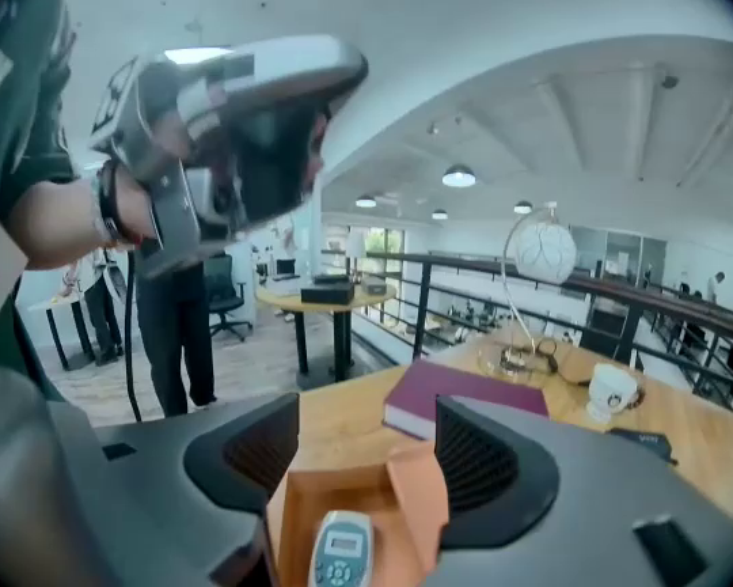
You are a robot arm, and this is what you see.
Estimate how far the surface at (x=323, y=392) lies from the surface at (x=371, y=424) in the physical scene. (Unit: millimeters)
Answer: Approximately 126 millimeters.
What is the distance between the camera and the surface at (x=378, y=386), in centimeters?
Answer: The surface at (x=378, y=386) sits about 41.4 centimeters away.
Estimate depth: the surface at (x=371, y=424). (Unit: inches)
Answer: Roughly 12.4 inches.
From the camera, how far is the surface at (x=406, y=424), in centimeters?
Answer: It's about 29.2 centimeters away.
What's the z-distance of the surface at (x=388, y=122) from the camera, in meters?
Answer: About 1.454 meters from the camera.
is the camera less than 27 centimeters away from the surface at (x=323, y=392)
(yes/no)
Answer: No
